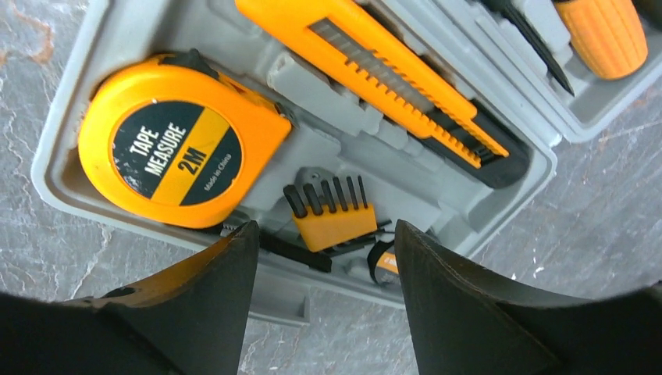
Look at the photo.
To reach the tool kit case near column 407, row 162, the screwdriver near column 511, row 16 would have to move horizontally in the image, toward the left.
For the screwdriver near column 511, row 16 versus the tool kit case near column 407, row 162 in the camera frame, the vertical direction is up.
